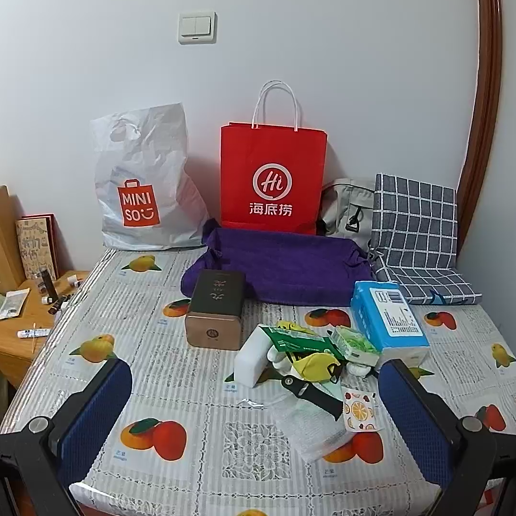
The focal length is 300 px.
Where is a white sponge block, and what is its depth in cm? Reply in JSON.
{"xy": [251, 360], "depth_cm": 36.2}
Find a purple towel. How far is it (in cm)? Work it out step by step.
Position in the image: (288, 269)
Edge pixels: (199, 258), (370, 273)
Size in pixels = √((370 − 199)² + (273 − 258)²) = 172 px
Actual size ≈ 34.8 cm
Distance from the camera = focal length × actual size ÷ size in pixels = 300 × 34.8 ÷ 172 = 60.7 cm
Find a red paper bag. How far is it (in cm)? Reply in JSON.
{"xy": [272, 167], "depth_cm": 60.3}
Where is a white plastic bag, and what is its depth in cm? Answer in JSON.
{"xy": [152, 206], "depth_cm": 55.8}
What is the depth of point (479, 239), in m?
0.70
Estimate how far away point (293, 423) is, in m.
0.34
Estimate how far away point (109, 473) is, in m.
0.25
